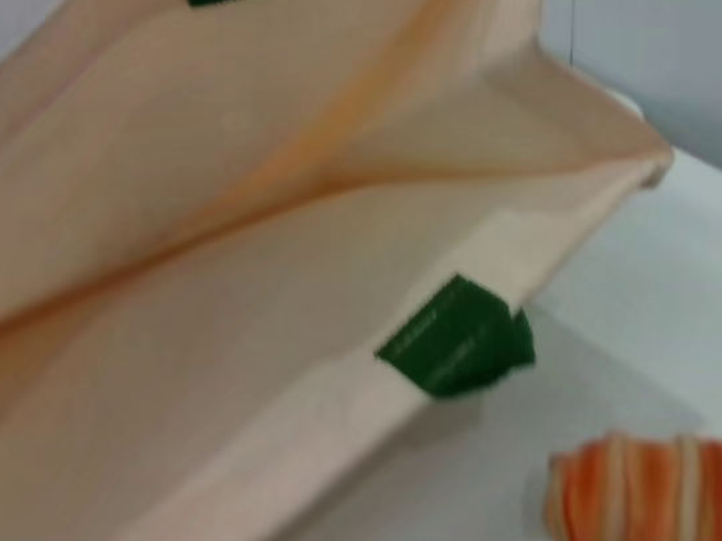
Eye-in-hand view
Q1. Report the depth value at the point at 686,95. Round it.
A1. Around 47 cm

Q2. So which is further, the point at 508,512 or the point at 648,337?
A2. The point at 648,337

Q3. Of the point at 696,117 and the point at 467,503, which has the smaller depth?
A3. The point at 467,503

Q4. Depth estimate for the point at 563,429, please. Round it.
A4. Around 30 cm

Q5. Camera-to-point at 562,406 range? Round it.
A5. Around 31 cm

